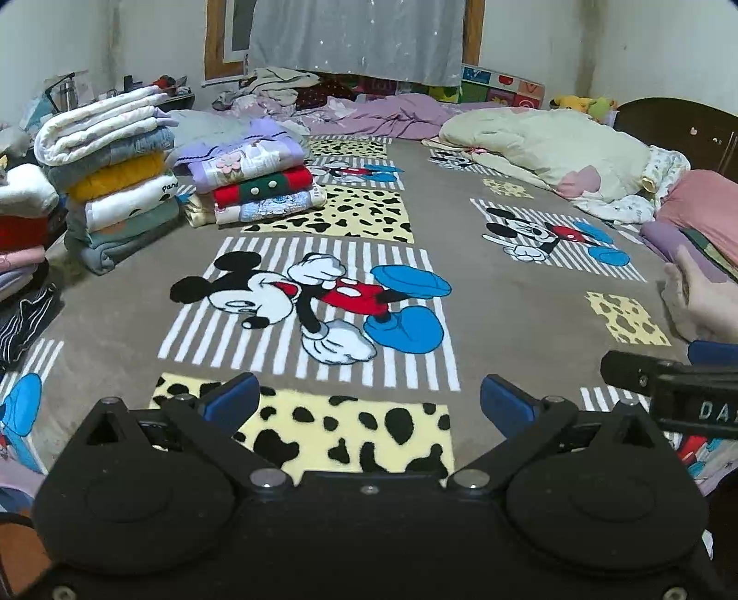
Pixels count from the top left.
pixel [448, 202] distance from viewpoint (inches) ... 29.5
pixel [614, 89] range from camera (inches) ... 48.9
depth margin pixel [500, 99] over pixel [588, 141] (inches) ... 27.1
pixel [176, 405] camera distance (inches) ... 3.1
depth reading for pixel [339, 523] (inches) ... 1.9
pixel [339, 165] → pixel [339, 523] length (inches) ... 39.0
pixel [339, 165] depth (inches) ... 37.1
